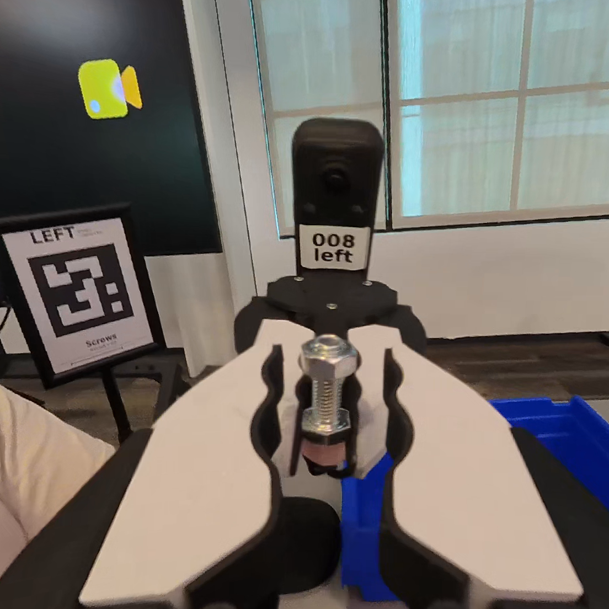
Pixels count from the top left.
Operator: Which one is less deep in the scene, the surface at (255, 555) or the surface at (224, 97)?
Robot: The surface at (255, 555).
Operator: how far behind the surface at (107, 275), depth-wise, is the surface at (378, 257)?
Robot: Approximately 1.93 m.
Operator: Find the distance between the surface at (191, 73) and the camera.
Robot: Approximately 1.37 m.
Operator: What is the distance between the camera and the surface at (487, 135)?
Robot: Approximately 2.69 m.
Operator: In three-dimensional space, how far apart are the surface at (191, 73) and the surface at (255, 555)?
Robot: Approximately 1.48 m.
